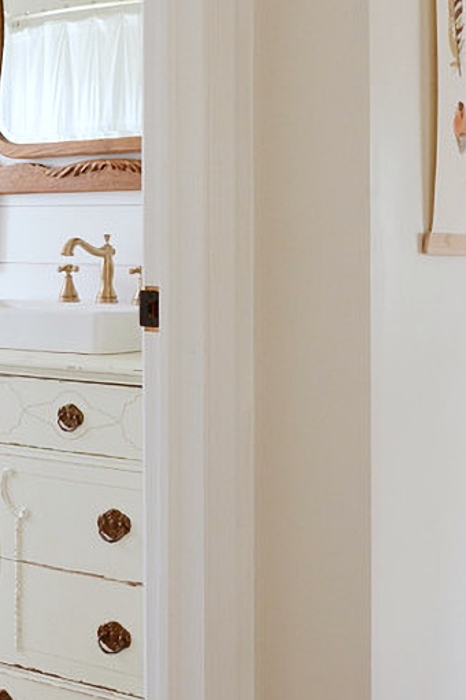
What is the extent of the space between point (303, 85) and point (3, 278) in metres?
1.50

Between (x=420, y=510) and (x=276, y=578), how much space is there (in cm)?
27

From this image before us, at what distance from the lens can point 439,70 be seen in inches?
85.3

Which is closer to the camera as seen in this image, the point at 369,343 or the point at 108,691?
the point at 369,343

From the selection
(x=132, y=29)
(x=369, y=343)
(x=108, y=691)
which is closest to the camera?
(x=369, y=343)

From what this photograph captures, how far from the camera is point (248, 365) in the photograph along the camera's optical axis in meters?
2.09

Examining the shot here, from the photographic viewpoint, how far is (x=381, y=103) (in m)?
2.01

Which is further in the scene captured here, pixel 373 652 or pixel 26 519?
pixel 26 519

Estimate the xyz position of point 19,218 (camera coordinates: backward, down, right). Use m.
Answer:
(-3.30, -0.34, -0.55)

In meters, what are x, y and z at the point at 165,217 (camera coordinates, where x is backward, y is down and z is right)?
(-2.03, -0.21, -0.11)

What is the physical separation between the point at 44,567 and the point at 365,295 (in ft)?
3.14

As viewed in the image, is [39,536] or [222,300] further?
[39,536]

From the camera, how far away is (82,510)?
2.50 metres

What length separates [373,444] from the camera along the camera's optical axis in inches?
79.2

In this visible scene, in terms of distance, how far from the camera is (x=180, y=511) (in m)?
2.04

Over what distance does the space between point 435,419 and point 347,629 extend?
400 millimetres

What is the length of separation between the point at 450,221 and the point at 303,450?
1.59 ft

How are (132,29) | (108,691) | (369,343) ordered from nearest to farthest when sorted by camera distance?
(369,343), (108,691), (132,29)

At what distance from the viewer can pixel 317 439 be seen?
2.05m

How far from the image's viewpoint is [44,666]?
8.44ft

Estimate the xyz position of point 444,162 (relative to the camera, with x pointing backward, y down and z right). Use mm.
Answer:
(-2186, -321, 361)

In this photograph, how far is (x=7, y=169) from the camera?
3.28m

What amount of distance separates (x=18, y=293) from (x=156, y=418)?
4.48 ft
